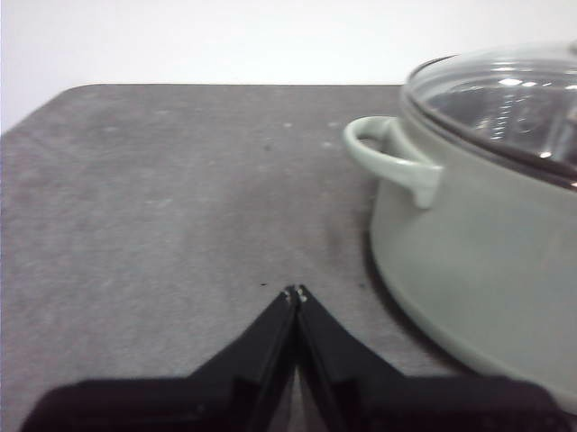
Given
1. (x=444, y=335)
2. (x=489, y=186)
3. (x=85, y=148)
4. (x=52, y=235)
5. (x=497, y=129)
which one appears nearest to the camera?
(x=489, y=186)

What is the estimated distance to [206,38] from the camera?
70.2cm

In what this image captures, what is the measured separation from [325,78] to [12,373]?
0.656 metres

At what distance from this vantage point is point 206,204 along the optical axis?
1.312 feet

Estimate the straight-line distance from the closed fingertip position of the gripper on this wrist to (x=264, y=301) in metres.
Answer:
0.166

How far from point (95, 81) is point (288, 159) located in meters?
0.458

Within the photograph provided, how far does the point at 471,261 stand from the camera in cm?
20.5

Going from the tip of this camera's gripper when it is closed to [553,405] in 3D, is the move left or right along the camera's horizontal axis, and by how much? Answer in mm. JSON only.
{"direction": "right", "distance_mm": 34}

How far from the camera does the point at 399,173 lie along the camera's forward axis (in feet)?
0.674

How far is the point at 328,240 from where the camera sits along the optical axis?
0.355 meters

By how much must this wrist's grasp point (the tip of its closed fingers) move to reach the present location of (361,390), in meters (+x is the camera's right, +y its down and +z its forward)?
(0.009, -0.003, -0.077)

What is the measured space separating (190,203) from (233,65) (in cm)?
41.7

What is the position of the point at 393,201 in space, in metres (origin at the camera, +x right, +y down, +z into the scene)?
(0.061, -0.010, 0.252)

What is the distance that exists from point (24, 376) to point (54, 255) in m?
0.117

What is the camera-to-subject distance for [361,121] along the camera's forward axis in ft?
0.818

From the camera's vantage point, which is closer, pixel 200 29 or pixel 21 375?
pixel 21 375

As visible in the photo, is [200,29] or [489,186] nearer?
[489,186]

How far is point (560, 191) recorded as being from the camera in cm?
16.3

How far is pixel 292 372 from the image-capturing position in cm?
11.9

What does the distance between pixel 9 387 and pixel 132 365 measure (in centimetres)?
6.7

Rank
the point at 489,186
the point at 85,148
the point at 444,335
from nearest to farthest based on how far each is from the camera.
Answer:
the point at 489,186
the point at 444,335
the point at 85,148

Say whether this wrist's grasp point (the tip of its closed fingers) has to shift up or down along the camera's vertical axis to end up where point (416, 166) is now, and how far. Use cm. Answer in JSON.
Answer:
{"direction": "up", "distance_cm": 5.2}

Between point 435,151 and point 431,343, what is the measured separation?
0.131 meters

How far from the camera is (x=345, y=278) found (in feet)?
1.036

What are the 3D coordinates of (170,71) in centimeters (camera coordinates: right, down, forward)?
(-22.1, -25.8, 72.9)

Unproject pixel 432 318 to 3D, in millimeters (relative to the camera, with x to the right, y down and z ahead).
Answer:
(80, 60, 240)

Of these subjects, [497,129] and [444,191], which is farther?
[497,129]
